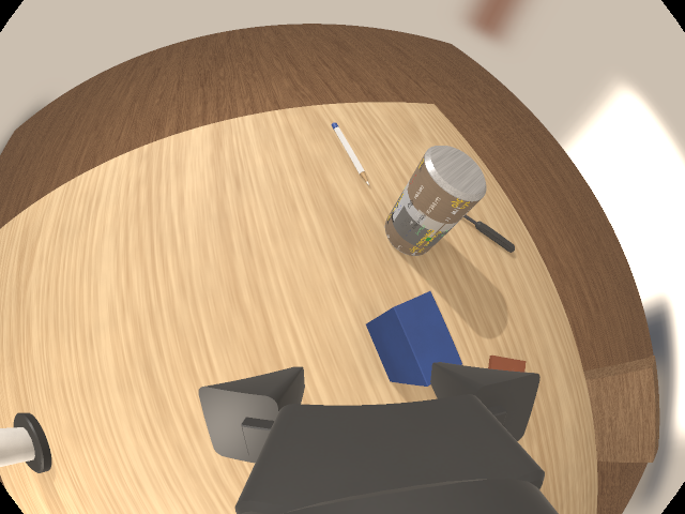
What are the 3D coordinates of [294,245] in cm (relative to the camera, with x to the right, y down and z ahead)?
(-5.2, -1.2, 27.7)

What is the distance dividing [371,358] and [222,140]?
356 millimetres

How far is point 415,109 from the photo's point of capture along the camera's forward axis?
1.448 feet

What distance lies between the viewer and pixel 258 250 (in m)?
0.27

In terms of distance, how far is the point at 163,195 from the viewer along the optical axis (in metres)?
0.27

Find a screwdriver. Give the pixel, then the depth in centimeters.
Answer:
[492,235], 32.3 centimeters

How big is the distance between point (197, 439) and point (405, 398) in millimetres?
215

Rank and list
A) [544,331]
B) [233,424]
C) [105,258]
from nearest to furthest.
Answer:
1. [233,424]
2. [105,258]
3. [544,331]

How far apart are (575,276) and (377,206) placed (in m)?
2.48

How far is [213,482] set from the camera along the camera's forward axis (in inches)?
6.23

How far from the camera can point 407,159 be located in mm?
368

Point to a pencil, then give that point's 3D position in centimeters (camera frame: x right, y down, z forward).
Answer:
(350, 152), at (1.1, -14.7, 33.9)

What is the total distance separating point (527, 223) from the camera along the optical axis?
68.39 inches

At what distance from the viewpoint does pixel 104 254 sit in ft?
0.74

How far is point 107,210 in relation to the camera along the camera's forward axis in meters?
0.25

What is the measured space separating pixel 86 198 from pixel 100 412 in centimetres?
31.1

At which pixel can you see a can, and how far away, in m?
[435,199], 0.205 m

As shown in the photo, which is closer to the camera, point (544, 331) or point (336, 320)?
point (336, 320)

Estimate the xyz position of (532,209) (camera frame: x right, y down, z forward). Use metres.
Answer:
(1.722, -0.432, 1.836)

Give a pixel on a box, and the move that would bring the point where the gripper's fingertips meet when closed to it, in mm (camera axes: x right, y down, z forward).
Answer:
(412,341), offset (37, -3, 50)

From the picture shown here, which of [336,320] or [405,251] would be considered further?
[405,251]
